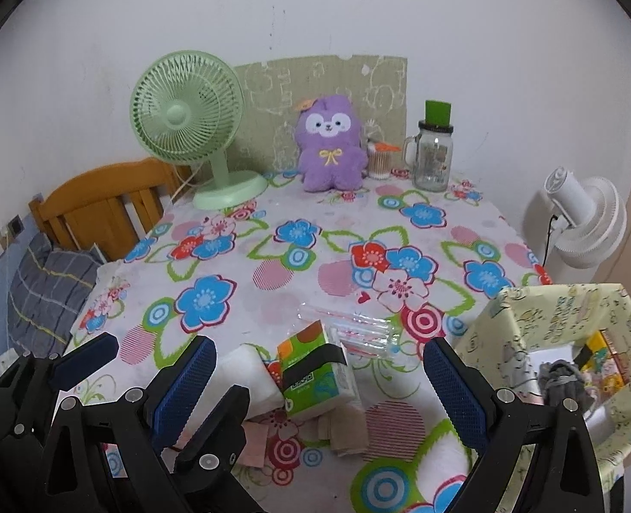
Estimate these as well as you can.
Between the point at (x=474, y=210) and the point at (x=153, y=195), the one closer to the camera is the point at (x=474, y=210).
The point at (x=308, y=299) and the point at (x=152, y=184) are 612 millimetres apart.
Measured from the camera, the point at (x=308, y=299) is 297 millimetres away.
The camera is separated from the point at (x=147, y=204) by 671 millimetres.
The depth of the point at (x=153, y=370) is 228 millimetres.
